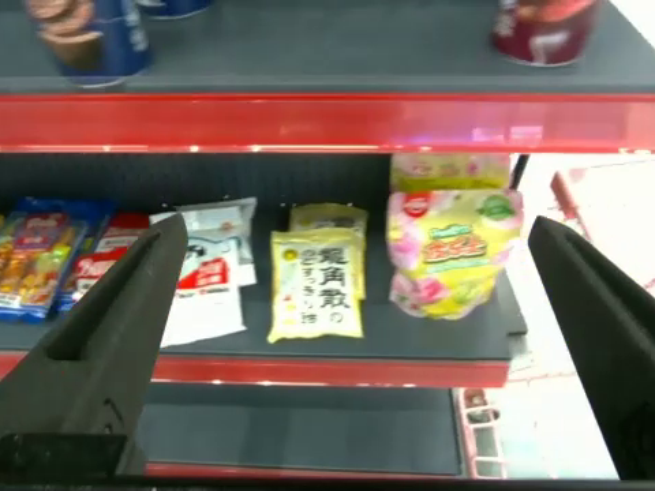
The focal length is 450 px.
- Looking at this photo, what's the depth of the yellow packet @ column 317, row 278? Measure in centimetres. Roughly is fine. Format: JSON
- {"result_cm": 67}
- How far away does the pink-green bag @ column 446, row 246 sit from the point where this was shot? Measure in centimetres. Roughly is fine. Format: JSON
- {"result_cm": 58}
- From where the camera stands, is the surface at column 463, row 448 or the surface at column 351, row 41 closer? Format: JSON
- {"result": "surface at column 351, row 41"}
